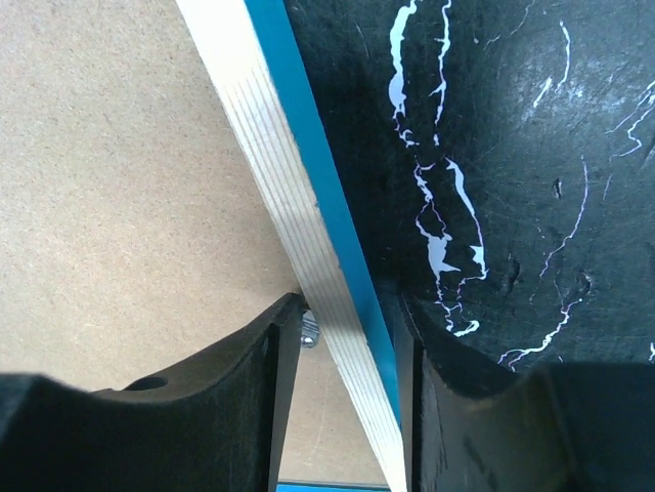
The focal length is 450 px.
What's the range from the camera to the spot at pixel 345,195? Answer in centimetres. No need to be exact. Looks like 13 centimetres.
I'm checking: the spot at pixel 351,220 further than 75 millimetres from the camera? yes
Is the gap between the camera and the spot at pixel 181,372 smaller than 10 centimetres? yes
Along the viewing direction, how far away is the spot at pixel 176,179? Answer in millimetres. 136 millimetres from the camera.
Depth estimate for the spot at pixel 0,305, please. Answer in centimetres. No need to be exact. I'd estimate 20 centimetres.
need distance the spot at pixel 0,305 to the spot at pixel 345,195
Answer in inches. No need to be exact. Approximately 6 inches.
